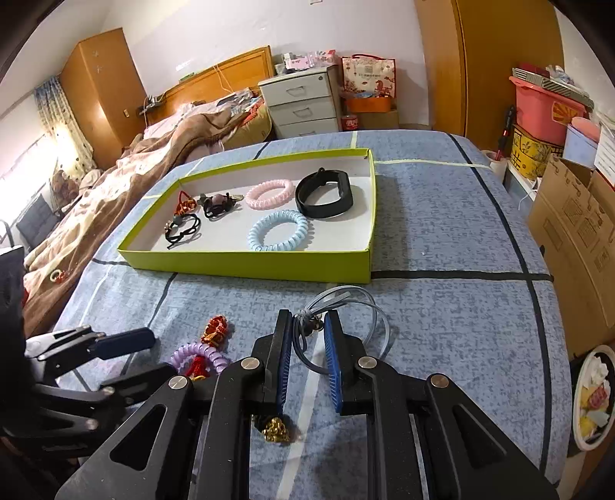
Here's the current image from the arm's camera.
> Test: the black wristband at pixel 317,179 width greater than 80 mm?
nope
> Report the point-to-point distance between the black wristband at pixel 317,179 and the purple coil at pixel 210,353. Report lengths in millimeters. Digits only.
188
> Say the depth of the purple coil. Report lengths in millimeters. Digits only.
134
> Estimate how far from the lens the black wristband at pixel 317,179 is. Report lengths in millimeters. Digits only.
235
